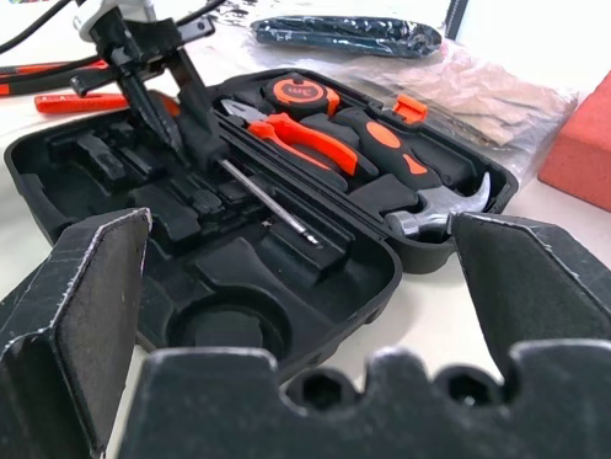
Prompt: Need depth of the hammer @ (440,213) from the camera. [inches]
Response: 13.3 inches

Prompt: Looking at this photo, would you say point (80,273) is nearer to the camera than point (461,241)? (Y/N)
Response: Y

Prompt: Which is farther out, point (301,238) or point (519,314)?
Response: Point (301,238)

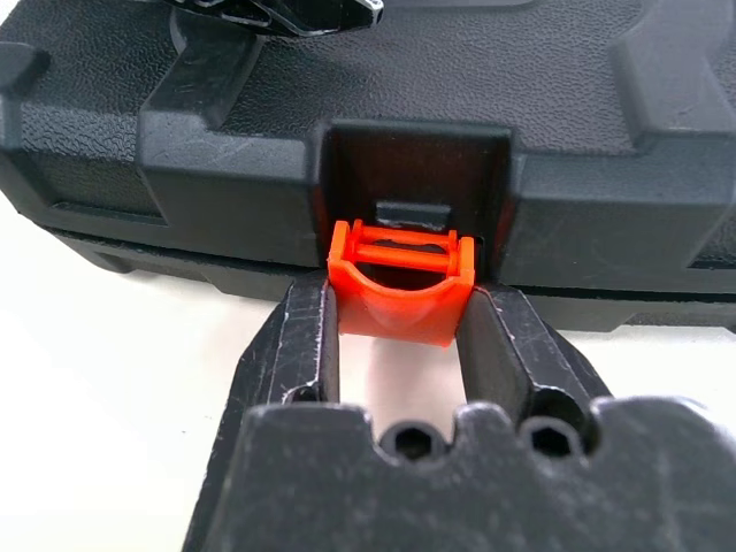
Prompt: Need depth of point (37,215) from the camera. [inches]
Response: 4.4 inches

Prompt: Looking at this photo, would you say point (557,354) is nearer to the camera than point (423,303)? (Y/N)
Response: Y

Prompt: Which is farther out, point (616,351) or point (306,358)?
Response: Point (616,351)

